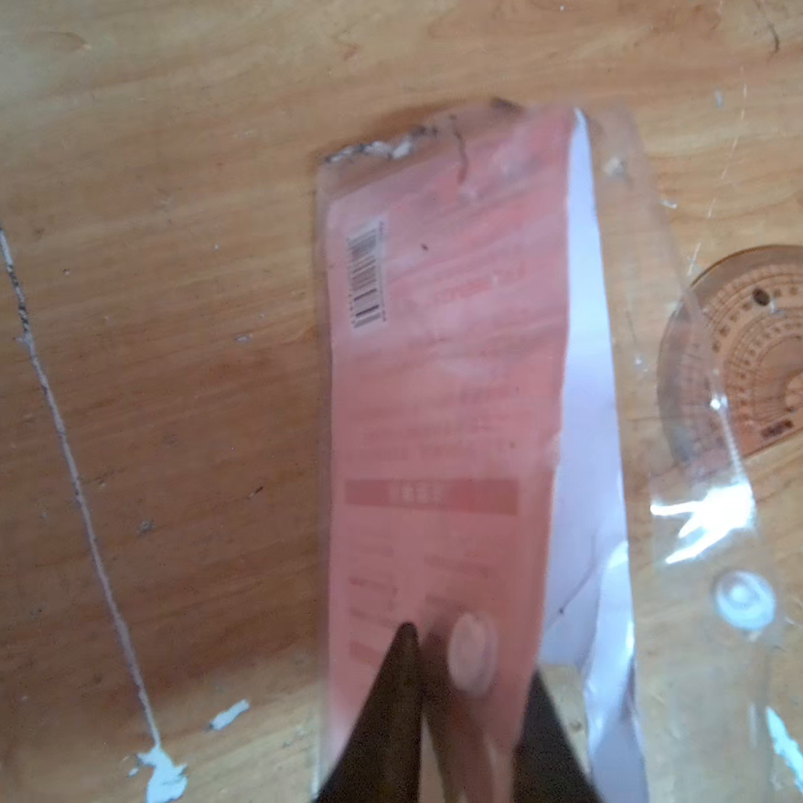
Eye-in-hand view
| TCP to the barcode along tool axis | 3 inches |
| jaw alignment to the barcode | left: 1 inch, then up: 2 inches |
